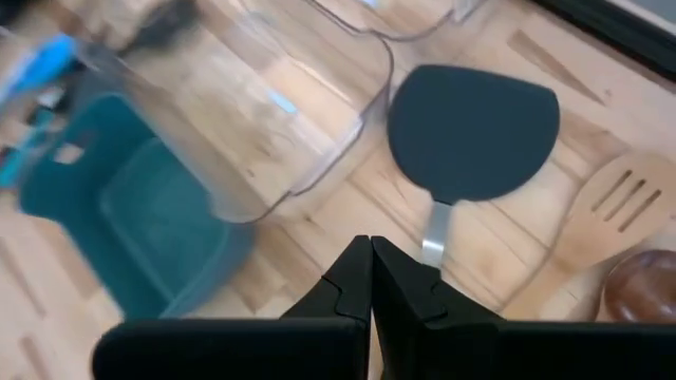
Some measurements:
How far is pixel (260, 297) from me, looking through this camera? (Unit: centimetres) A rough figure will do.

About 33 centimetres.

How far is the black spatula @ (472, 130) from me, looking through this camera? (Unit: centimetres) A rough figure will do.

About 31 centimetres.

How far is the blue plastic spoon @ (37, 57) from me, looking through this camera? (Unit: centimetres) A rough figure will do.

About 43 centimetres.

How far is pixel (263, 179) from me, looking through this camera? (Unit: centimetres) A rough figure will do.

About 35 centimetres.

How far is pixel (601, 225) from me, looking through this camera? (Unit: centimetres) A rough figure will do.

About 28 centimetres.

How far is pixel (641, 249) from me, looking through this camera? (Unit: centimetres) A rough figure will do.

About 27 centimetres.

